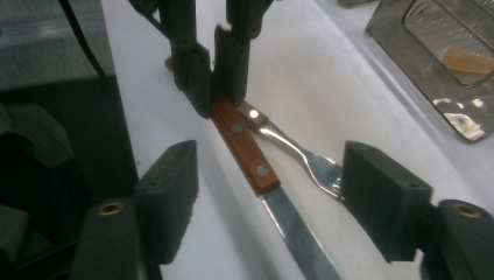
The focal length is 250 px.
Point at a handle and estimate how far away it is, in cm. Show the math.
Location: (246, 151)
Edges: (231, 150), (252, 138)
Size in the image = sqrt((252 - 231)^2 + (150 - 138)^2) = 24 px
Real size ≈ 1.3 cm
Distance from the camera = focal length * real size / size in the image = 250 * 1.3 / 24 = 13.5 cm
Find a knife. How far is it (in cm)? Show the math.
Location: (268, 188)
Edges: (260, 196), (280, 184)
Size in the image = sqrt((280 - 260)^2 + (196 - 184)^2) = 23 px
Real size ≈ 1.2 cm
Distance from the camera = focal length * real size / size in the image = 250 * 1.2 / 23 = 13.0 cm
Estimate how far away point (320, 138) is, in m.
0.197
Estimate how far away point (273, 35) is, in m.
0.249
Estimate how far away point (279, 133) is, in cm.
19.2
